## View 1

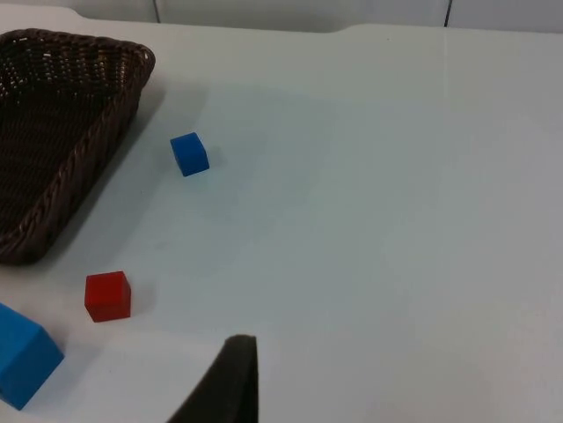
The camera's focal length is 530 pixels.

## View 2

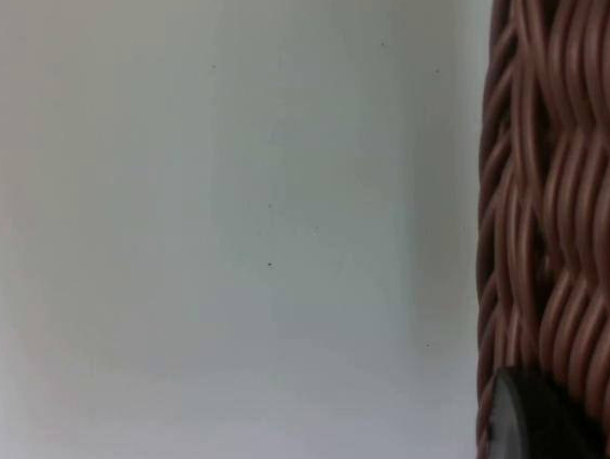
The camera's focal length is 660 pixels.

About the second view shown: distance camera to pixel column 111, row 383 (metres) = 0.27
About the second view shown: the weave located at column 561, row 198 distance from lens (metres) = 0.09
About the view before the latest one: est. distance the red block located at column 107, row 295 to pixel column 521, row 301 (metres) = 0.33
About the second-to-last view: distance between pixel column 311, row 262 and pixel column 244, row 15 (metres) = 0.44
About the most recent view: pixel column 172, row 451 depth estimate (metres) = 0.28
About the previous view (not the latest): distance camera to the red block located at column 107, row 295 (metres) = 0.42
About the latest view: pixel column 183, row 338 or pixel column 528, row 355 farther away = pixel column 183, row 338
